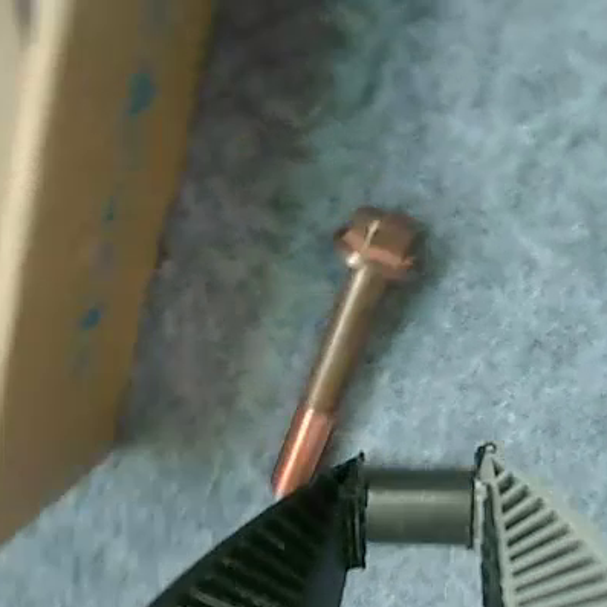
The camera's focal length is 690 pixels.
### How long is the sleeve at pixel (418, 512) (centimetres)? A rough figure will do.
I'd guess 2 centimeters.

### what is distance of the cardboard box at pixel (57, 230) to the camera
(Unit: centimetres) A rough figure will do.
It's about 12 centimeters away.

